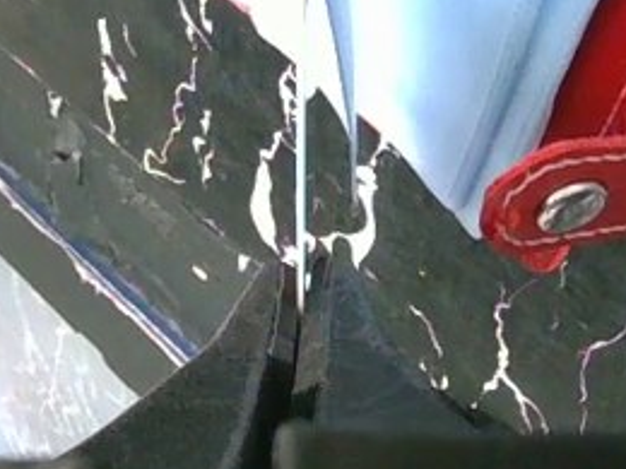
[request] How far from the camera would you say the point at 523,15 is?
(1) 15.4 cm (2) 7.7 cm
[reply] 1
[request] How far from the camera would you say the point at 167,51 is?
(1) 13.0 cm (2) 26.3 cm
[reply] 2
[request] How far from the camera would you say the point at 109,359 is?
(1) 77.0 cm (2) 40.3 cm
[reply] 2
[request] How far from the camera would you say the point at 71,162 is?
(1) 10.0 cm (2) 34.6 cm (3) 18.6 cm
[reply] 2
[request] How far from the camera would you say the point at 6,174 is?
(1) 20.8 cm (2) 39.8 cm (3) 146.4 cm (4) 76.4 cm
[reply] 2
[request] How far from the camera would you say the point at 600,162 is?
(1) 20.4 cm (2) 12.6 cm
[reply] 2
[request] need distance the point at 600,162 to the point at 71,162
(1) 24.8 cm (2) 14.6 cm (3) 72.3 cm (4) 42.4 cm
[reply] 1
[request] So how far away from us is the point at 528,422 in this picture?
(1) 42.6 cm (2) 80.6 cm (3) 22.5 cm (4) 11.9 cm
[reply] 3
